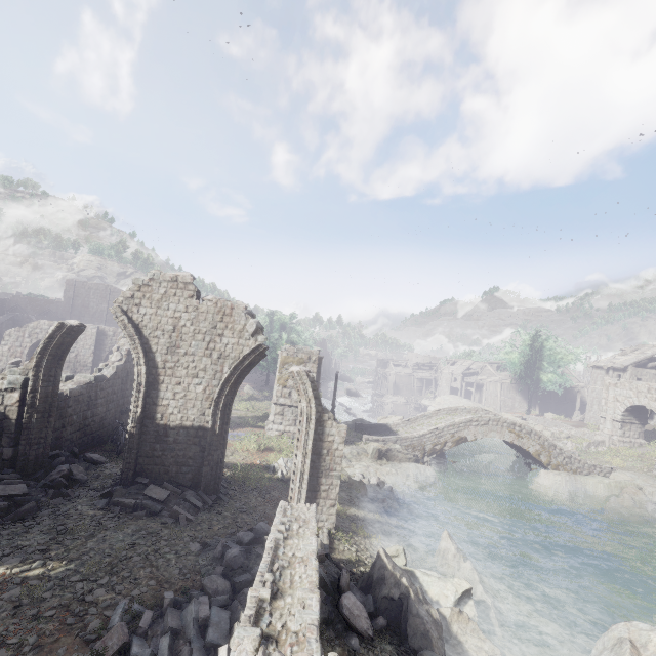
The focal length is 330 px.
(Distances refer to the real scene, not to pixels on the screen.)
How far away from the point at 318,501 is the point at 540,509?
1767 cm

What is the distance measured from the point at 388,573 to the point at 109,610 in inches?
259

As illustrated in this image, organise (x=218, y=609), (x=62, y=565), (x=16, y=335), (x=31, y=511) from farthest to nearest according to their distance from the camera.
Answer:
1. (x=16, y=335)
2. (x=31, y=511)
3. (x=62, y=565)
4. (x=218, y=609)

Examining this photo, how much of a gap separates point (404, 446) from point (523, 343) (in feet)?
120

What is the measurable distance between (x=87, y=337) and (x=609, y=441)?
50.3 m

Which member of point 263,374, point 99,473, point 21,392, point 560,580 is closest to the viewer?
point 21,392

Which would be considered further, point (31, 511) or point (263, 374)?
point (263, 374)

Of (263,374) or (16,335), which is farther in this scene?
(263,374)

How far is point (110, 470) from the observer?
12953mm

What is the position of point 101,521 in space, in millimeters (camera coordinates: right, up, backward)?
(-6352, -5430, -9219)

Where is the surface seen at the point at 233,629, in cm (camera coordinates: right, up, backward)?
(-167, -530, -576)

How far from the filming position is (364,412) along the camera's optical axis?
175 ft

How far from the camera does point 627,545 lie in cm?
1742

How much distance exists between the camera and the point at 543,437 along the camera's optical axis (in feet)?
82.9

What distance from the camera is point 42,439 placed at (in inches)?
438

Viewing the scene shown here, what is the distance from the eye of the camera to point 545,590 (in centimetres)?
1276

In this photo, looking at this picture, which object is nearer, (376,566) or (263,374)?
(376,566)

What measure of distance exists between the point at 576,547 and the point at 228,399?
19509mm

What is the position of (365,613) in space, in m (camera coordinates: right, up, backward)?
(0.89, -6.79, -7.80)

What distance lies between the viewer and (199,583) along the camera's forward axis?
758 centimetres

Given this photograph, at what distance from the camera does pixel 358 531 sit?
12812 mm

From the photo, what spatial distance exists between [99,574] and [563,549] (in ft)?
67.1

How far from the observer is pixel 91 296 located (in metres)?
50.2
